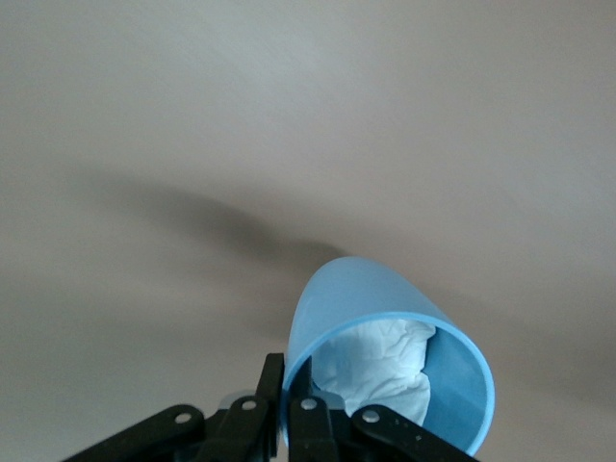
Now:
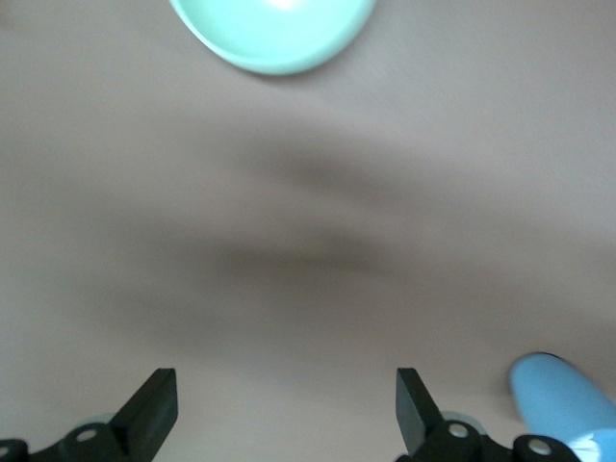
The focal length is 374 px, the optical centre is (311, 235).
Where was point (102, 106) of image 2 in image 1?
out of view
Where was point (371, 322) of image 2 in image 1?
[201, 221]
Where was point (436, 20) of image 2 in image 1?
out of view
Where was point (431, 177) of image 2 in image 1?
[271, 19]
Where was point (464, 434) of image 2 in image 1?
on the gripper
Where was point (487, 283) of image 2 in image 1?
[343, 172]
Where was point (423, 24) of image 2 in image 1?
out of view
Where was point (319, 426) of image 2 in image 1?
[138, 376]
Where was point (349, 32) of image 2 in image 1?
out of view
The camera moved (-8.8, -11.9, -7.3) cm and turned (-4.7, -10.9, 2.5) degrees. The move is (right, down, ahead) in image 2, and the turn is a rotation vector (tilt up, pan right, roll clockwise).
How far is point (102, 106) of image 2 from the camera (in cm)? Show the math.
Same point in image 1: out of view, so can't triangulate
Estimated depth ≈ 30.7 cm
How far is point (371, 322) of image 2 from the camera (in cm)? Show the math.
Same point in image 1: (201, 221)
Lens distortion: small
Corrected for the turn = (201, 221) rotated by (4.7, 10.9, -2.5) degrees = (274, 194)
Disparity in y = 194 - 322 = -128 px
Pixels from centre = 194 - 235 = -41 px
Depth = (focal length × move down - pixels from centre × move ahead) / disparity = (374 × (-11.9) - (-41) × (-7.3)) / (-128) = (-4450.6 - 299.3) / (-128) = -4749.9 / (-128) = 37.1 cm
